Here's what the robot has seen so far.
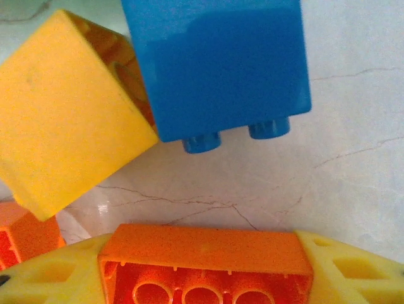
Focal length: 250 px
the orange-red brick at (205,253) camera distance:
0.075 m
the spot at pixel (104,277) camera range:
0.079 m
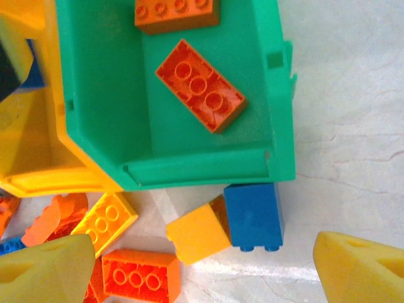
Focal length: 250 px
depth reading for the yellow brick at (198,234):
0.167 m
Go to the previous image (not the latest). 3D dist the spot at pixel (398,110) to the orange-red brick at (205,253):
0.074 m
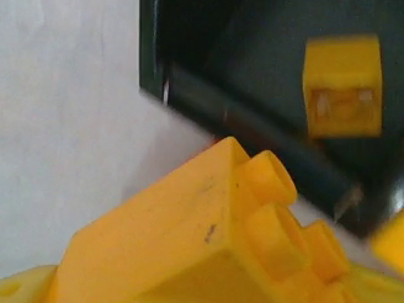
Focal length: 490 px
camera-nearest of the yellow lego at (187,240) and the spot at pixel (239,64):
the yellow lego at (187,240)
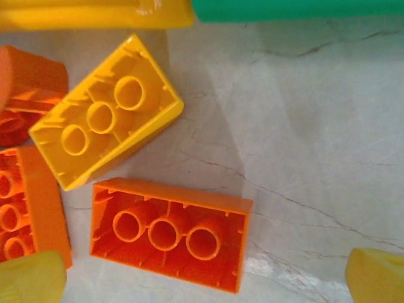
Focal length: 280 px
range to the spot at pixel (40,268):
0.080 m
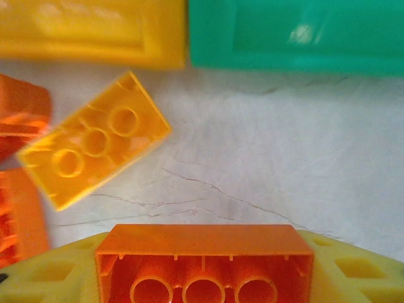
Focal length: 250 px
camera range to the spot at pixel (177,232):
0.090 m
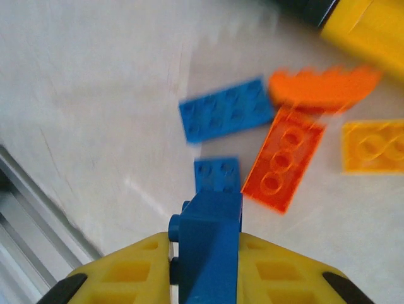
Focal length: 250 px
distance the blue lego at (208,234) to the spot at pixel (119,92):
0.184 m
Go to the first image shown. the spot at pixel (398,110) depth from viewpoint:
0.076 m
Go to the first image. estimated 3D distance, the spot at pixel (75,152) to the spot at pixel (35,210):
0.020 m
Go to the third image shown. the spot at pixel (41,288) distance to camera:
0.080 m
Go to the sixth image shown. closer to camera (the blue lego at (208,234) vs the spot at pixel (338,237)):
the blue lego at (208,234)
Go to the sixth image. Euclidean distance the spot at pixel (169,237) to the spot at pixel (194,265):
0.013 m
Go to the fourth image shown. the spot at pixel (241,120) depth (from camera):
0.119 m
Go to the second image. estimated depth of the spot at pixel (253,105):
0.179 m
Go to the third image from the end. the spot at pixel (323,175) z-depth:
0.112 m
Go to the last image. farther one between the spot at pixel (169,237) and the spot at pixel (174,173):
the spot at pixel (174,173)
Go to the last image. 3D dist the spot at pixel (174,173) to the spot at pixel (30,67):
0.189 m
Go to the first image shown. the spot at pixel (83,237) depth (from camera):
0.100 m
